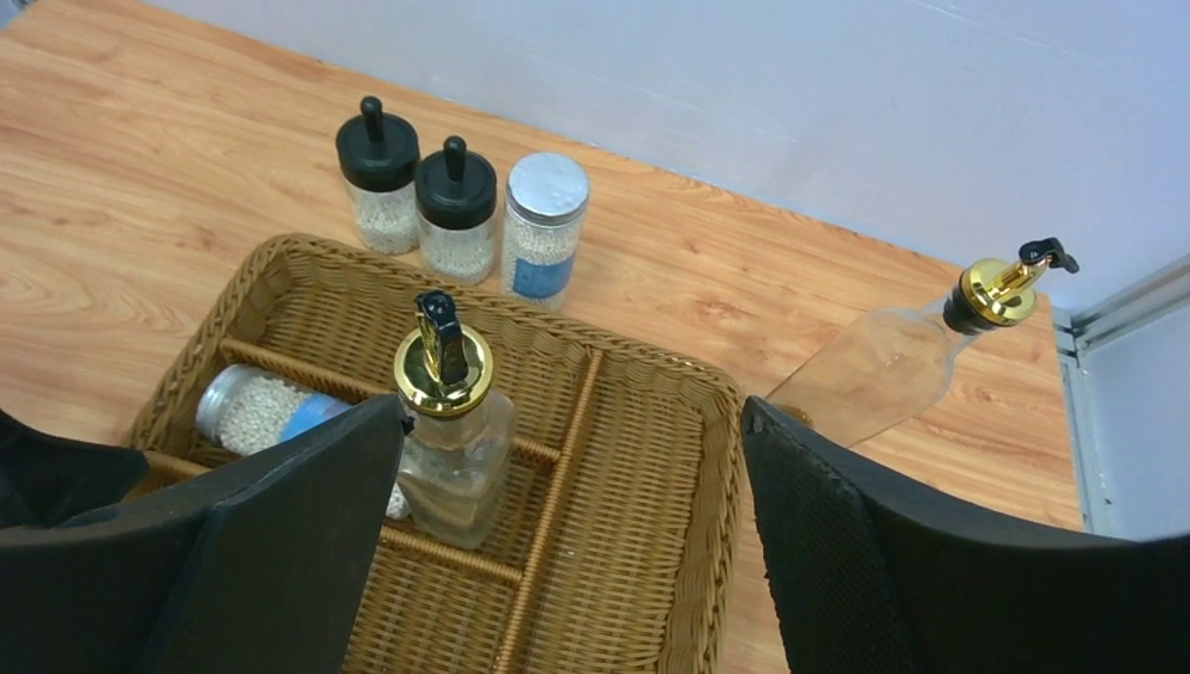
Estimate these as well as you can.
Q1. Estimate the grey lid at <547, 179>'s real width, not how big it looks in the image. [metres]
A1. My estimate is 0.056 meters.

Q2. How far do you reckon the wicker basket at <588, 593> is from the grey lid at <547, 179>? [metres]
A2. approx 0.296 meters

